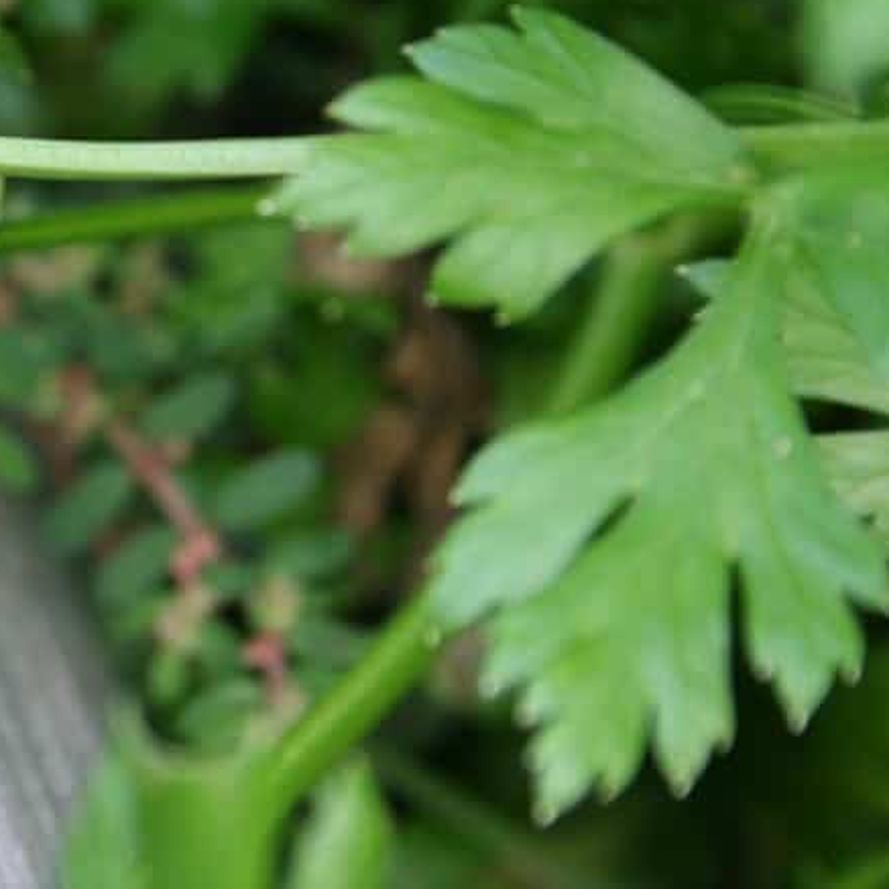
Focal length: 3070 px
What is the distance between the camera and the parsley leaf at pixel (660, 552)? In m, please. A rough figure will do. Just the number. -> 0.22
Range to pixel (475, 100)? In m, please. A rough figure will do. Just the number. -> 0.23
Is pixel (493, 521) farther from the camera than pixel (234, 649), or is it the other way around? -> pixel (234, 649)
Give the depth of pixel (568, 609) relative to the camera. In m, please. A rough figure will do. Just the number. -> 0.22
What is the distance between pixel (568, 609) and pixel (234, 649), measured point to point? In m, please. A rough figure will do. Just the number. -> 0.11
